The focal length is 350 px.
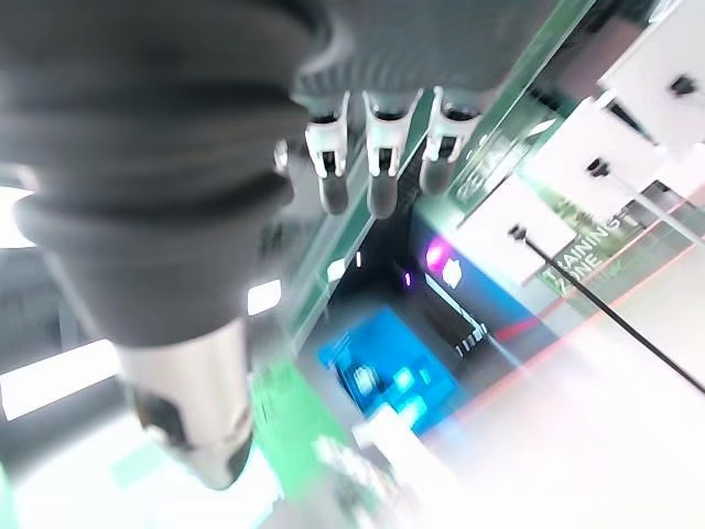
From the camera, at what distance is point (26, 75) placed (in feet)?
0.279

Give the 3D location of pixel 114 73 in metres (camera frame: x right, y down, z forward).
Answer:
(-0.055, -0.052, 0.087)

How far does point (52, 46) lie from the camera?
0.268 feet

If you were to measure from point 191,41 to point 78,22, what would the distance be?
2.4 centimetres

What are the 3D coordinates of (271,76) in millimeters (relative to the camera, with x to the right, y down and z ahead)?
(-19, -61, 105)

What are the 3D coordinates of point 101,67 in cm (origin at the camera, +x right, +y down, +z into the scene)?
(-5.8, -5.3, 8.5)

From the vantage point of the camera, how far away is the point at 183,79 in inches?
3.61

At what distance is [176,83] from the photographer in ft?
0.300

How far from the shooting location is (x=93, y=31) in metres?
0.081

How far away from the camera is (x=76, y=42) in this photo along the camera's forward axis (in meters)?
0.082

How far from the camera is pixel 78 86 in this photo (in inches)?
3.43

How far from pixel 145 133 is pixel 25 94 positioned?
1.16 inches

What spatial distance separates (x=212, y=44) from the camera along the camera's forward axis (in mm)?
90

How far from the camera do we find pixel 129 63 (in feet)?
0.283
